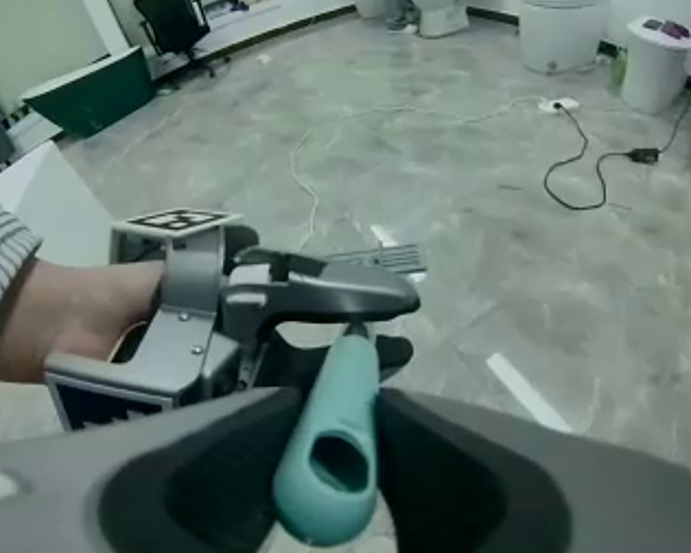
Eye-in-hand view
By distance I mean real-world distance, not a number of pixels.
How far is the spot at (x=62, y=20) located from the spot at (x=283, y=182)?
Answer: 3.48 m.
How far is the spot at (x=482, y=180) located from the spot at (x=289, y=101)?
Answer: 1.42 m.
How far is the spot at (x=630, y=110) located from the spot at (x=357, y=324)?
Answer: 2.10 m.
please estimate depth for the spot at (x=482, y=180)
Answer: 1.22 m.
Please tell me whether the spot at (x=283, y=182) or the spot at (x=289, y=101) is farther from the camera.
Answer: The spot at (x=289, y=101).
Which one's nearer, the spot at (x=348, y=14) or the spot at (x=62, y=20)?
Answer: The spot at (x=62, y=20).
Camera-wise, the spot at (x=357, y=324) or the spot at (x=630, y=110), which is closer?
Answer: The spot at (x=357, y=324).
